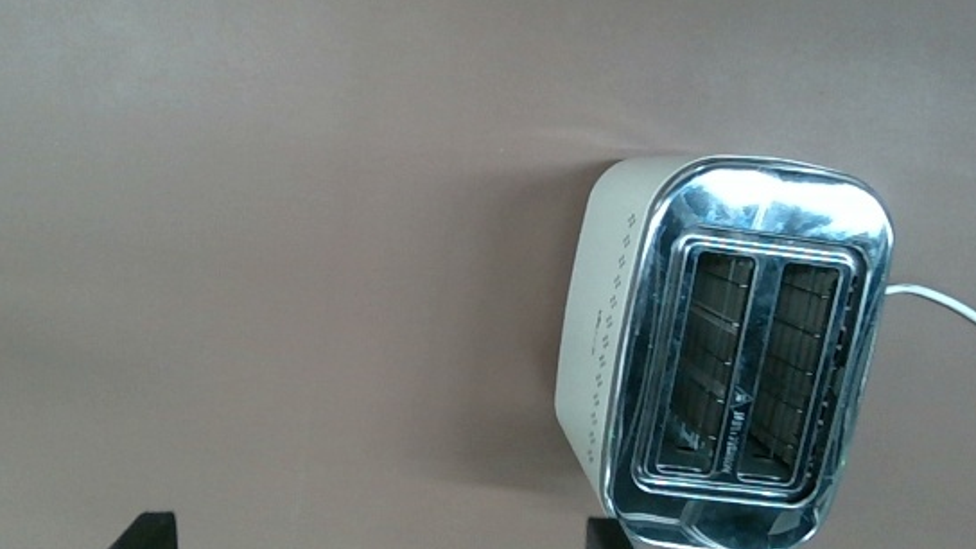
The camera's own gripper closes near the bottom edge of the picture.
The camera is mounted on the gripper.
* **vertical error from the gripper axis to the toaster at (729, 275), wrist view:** up 0.031 meters
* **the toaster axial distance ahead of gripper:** 0.265 meters
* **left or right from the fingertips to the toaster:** right
